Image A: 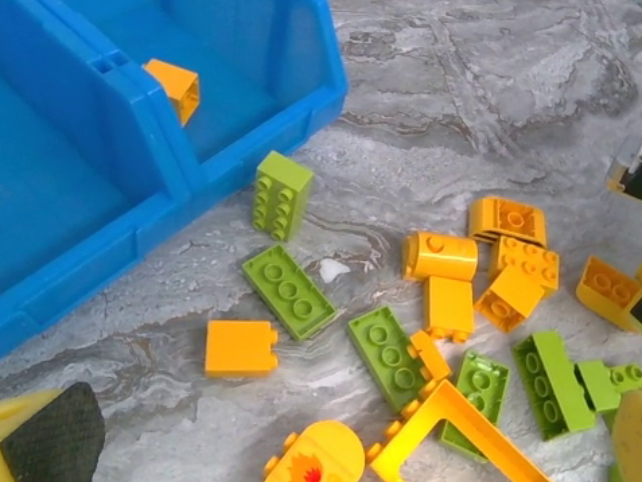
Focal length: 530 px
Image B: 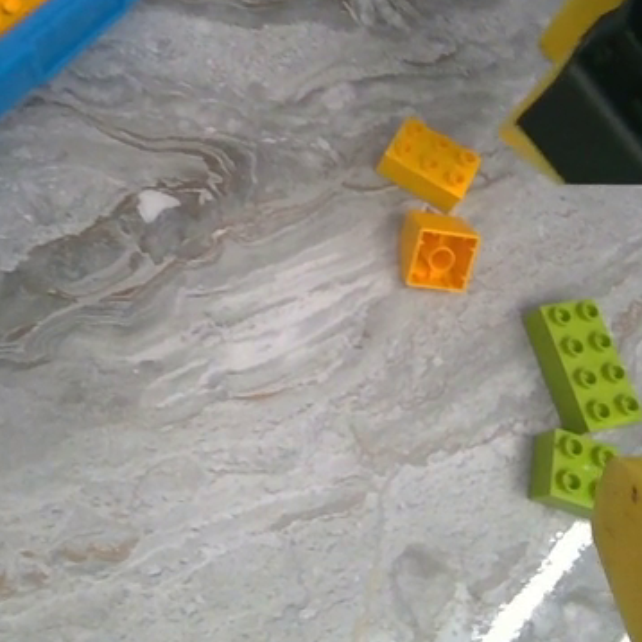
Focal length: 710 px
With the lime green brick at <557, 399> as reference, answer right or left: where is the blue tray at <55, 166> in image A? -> left
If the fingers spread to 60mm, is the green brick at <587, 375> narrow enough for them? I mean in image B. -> Yes
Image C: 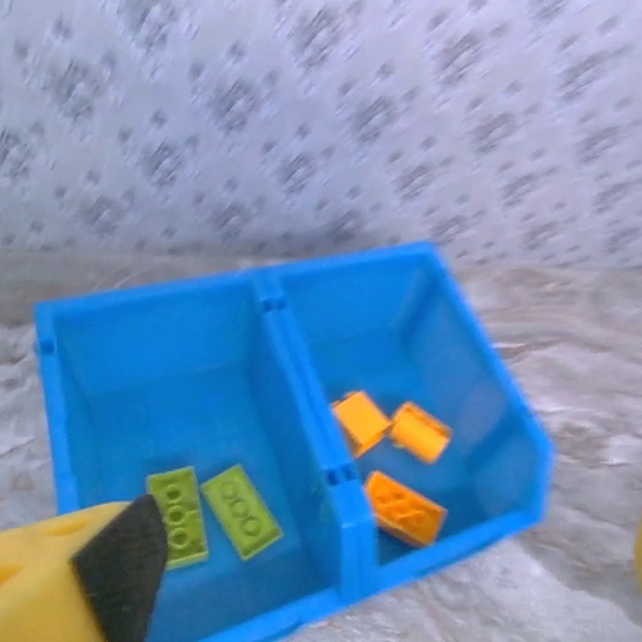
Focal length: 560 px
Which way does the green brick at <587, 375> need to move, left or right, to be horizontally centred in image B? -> left
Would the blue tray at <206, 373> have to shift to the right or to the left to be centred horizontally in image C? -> right
